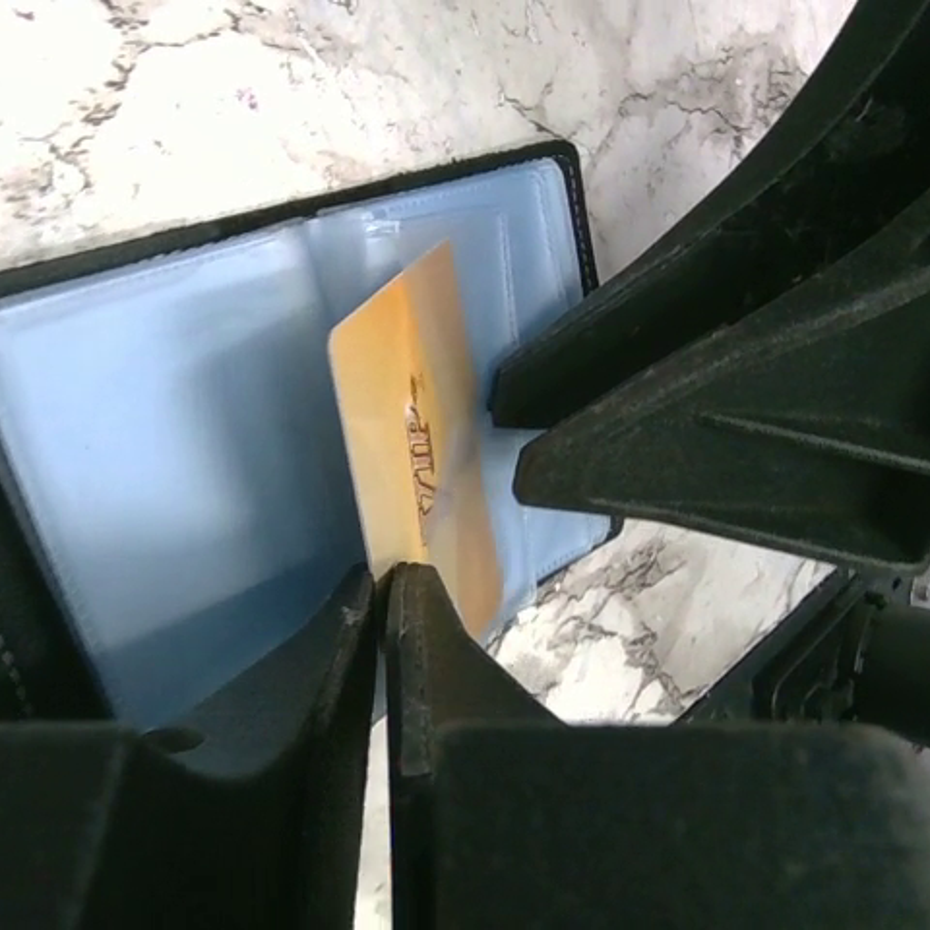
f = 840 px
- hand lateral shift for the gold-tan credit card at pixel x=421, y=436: 0.6 centimetres to the right
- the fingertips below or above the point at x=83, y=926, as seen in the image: above
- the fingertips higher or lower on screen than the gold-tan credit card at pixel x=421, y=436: lower
